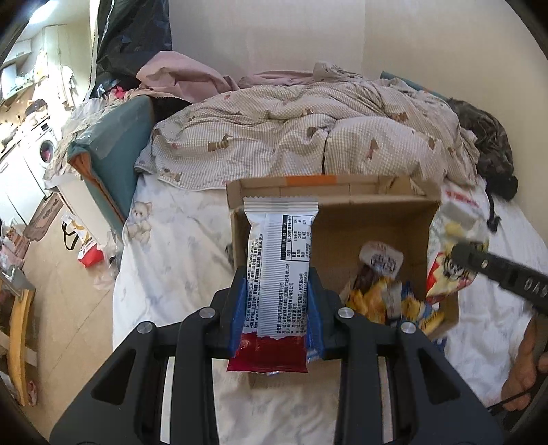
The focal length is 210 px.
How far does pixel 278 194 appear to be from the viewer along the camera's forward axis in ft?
1.253

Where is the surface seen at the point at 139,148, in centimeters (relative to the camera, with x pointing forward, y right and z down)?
(52.4, -41.7, -21.9)

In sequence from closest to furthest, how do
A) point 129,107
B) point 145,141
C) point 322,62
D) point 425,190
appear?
1. point 425,190
2. point 129,107
3. point 145,141
4. point 322,62

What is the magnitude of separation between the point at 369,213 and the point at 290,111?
16.62 inches

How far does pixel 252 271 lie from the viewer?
109 mm

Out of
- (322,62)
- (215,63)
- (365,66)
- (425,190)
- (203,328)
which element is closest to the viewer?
(203,328)

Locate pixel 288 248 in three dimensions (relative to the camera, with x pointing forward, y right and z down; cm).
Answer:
(11.3, 0.7, 1.6)

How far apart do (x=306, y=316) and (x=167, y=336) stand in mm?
65

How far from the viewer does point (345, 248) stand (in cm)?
30.4

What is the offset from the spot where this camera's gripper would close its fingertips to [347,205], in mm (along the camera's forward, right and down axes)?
(89, 79, -50)

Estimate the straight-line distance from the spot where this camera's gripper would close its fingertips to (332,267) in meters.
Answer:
0.187

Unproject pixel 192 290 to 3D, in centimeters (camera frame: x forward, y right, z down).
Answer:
(31.1, -13.4, 11.5)

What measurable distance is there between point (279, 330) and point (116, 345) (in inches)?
13.26

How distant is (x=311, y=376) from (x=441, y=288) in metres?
0.199

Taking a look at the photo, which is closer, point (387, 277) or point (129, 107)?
point (387, 277)

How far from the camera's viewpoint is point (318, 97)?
0.544m

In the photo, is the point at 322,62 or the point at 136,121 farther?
the point at 322,62

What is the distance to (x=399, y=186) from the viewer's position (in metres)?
0.335

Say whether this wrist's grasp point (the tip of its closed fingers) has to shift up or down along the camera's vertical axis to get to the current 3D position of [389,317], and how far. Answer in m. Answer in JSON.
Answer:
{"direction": "down", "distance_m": 0.090}

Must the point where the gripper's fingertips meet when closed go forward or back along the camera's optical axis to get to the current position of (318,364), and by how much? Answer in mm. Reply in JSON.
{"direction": "forward", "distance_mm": 103}

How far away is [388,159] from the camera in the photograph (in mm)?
405

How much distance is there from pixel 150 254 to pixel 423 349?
1.375 ft

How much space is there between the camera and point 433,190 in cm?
24.9

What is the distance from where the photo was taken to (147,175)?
50.7 centimetres

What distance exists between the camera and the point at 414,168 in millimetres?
392

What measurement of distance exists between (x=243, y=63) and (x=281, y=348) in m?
1.598

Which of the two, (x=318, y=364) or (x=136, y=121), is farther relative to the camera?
(x=136, y=121)
